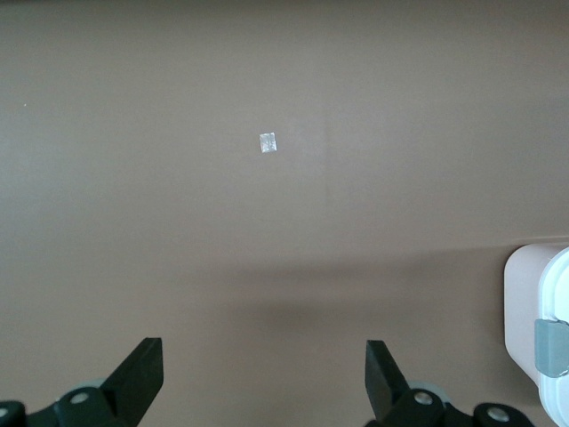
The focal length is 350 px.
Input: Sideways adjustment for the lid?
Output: Right: 316 millimetres
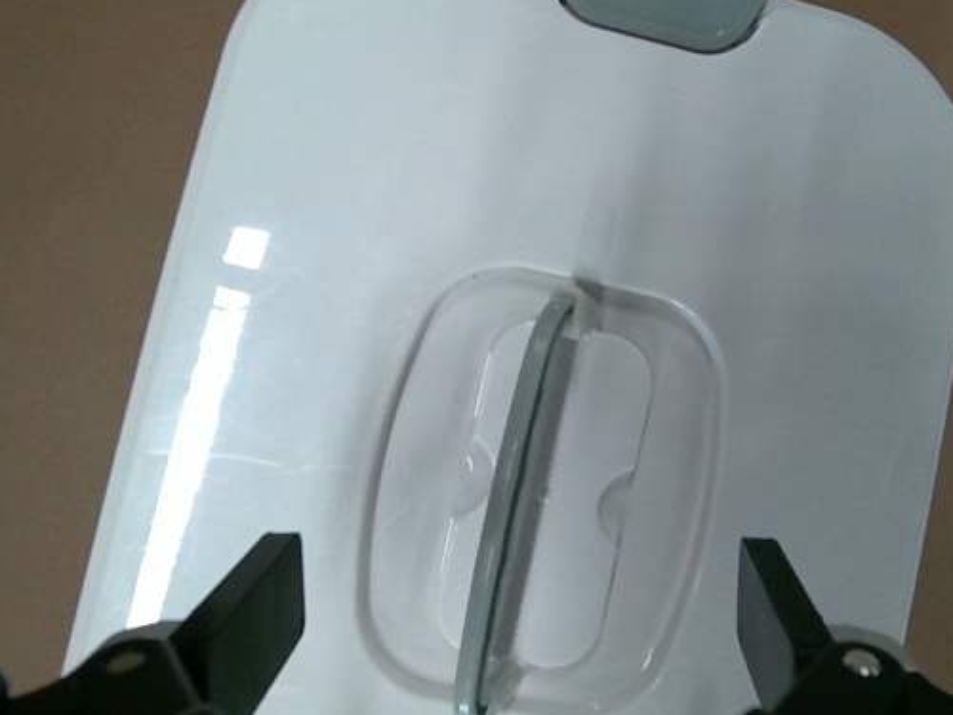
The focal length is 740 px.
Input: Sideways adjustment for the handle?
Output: Left: 15 millimetres
